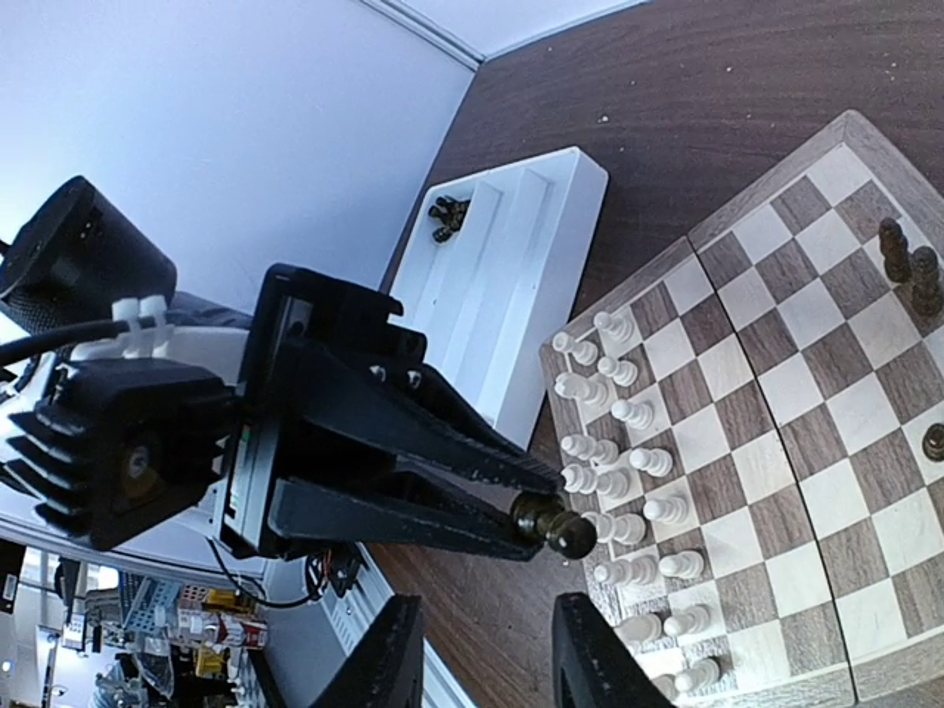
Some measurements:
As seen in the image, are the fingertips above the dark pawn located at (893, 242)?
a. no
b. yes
a.
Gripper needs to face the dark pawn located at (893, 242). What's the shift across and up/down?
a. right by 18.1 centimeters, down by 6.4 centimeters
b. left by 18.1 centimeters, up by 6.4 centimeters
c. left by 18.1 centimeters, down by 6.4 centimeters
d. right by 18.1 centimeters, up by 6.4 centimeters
d.
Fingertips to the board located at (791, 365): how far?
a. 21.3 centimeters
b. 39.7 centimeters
a.
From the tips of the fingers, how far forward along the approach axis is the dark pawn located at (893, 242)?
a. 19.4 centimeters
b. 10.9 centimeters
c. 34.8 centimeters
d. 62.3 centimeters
b.
